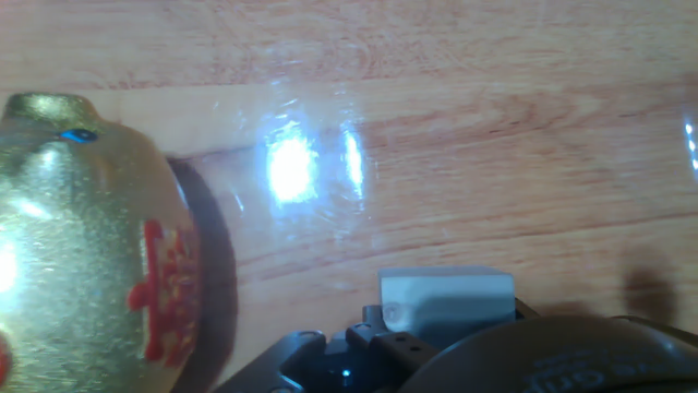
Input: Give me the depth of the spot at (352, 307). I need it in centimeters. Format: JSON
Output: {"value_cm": 28.3}
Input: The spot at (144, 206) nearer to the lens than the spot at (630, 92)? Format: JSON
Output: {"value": true}
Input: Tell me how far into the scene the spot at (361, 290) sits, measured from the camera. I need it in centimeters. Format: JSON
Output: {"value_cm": 28.3}
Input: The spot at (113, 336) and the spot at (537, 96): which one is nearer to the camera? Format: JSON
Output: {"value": "spot at (113, 336)"}
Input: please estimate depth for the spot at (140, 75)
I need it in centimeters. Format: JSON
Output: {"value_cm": 29.4}
